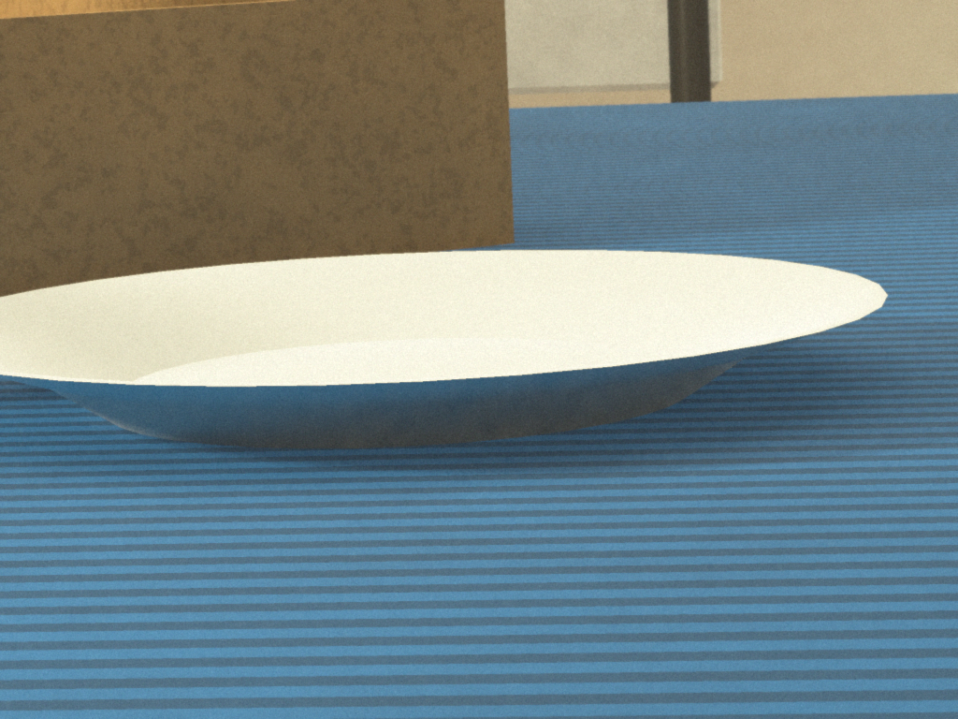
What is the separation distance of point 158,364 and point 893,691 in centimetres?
31.8

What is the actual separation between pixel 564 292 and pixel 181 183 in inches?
7.42

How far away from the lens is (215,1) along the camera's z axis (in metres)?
1.11

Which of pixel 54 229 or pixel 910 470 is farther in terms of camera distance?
pixel 54 229

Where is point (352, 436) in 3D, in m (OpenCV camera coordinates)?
(-0.024, 0.015, 0.631)

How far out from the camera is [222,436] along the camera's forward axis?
640mm

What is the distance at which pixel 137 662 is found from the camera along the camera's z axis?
468mm

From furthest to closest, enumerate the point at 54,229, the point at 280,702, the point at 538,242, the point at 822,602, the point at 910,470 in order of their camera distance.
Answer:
the point at 538,242 > the point at 54,229 > the point at 910,470 > the point at 822,602 > the point at 280,702

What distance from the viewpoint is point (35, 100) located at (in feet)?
2.93

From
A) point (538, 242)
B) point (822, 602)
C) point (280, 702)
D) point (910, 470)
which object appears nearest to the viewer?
point (280, 702)

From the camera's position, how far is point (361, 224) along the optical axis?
94.8cm

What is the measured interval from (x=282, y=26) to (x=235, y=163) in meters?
0.04

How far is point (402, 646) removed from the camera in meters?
0.47

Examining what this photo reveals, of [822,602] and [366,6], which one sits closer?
[822,602]

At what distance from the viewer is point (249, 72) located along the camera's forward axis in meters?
0.93

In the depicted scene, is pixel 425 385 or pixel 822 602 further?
pixel 425 385

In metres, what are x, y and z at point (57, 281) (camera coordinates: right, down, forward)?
(-0.115, -0.021, 0.902)

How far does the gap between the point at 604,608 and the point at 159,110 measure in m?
0.45

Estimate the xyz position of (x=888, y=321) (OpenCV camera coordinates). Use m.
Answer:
(0.096, -0.009, 0.778)

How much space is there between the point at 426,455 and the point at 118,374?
0.11 meters

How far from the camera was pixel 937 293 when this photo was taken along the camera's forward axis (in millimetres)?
824

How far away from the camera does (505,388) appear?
1.992ft

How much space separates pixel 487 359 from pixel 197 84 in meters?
0.23
